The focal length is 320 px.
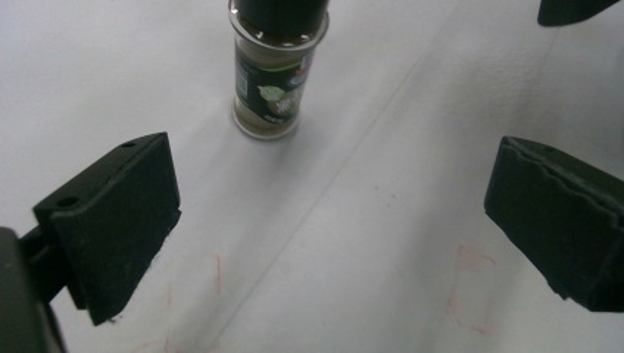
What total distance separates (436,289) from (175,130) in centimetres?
17.2

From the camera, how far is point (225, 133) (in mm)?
190

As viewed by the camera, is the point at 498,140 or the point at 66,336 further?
the point at 498,140

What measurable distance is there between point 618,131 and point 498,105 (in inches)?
4.48

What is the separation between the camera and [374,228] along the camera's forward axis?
0.183 m

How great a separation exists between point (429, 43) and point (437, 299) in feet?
0.660

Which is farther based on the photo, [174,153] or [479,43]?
[479,43]

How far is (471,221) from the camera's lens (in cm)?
19.8

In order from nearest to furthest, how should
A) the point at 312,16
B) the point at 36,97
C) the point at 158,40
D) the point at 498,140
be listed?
the point at 312,16 < the point at 36,97 < the point at 158,40 < the point at 498,140

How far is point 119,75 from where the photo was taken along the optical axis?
0.623 feet

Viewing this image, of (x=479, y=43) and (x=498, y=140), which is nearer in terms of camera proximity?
(x=498, y=140)

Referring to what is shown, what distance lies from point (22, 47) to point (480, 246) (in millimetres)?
295

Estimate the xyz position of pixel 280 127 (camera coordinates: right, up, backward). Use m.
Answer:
(-0.017, 0.028, -0.182)

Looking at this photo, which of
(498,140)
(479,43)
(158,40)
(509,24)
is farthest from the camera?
(509,24)

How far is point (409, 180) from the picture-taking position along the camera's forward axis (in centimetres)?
20.2

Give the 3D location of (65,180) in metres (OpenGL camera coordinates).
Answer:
(-0.125, -0.002, -0.161)

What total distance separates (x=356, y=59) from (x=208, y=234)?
164 mm

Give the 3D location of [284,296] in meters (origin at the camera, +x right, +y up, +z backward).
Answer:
(-0.013, -0.060, -0.158)

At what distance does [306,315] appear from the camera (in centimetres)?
15.6

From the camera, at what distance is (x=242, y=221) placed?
0.556 ft

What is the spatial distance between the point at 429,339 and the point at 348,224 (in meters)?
0.071

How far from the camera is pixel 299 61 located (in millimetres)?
137

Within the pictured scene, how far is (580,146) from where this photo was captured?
248 millimetres
